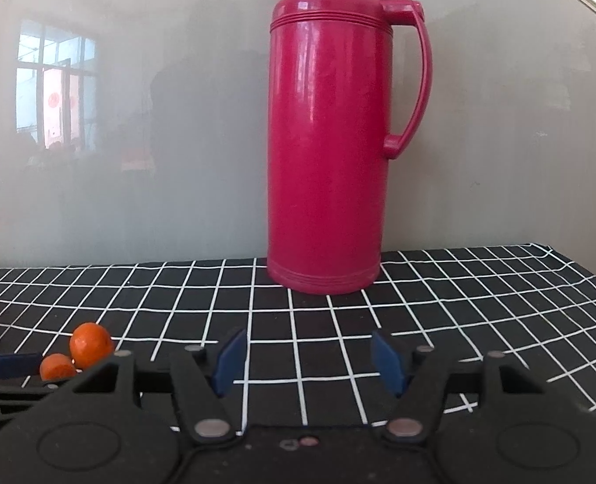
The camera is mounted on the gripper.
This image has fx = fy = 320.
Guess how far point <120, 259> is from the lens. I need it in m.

around 0.435m

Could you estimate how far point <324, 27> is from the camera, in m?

around 0.260m

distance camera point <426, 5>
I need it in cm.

around 35.1cm

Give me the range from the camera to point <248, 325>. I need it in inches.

around 11.5in

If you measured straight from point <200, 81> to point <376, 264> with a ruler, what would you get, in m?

around 0.315m

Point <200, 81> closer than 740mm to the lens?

yes

